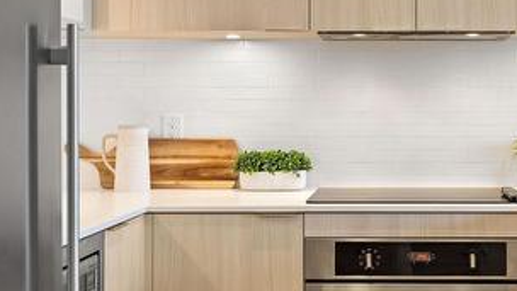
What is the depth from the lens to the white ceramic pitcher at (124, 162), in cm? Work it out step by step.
Edge pixels: (126, 125), (126, 192)
Actual size across the line of sight ≈ 25.9 cm
Size in pixels = 192 − 125 = 67 px
Focal length ≈ 780 px
Distance from the camera = focal length × actual size / size in pixels = 780 × 25.9 / 67 = 301.5 cm
